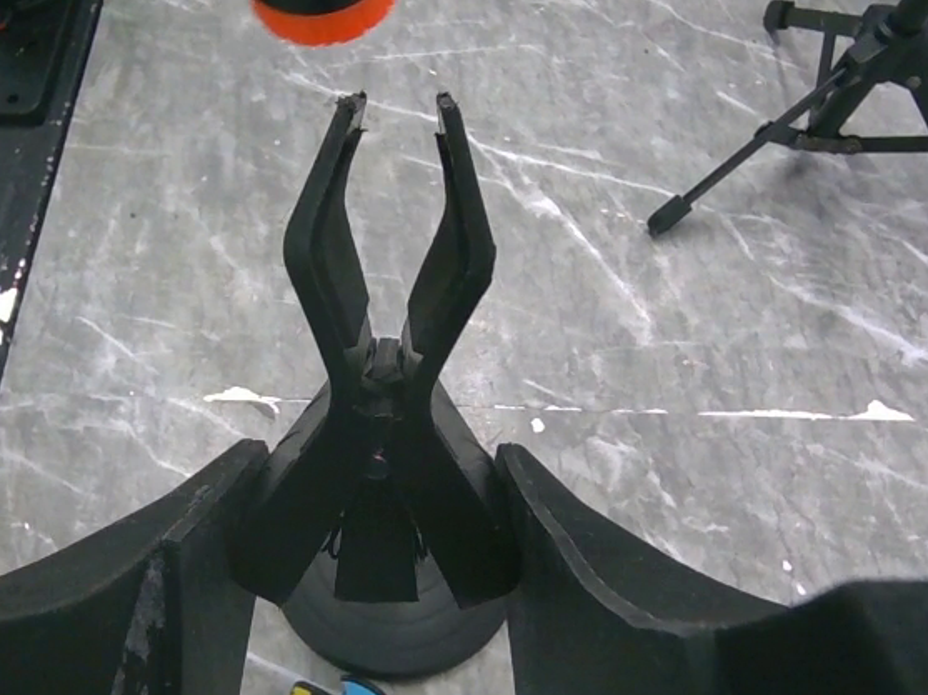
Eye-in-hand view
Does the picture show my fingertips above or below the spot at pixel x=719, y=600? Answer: The fingertips appear above the spot at pixel x=719, y=600 in the picture.
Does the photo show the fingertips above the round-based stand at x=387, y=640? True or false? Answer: True.
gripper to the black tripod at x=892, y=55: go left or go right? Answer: That's right.
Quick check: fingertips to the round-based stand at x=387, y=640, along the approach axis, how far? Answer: Estimated 2.2 cm.
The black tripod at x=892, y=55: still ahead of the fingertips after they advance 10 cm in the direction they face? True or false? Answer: true
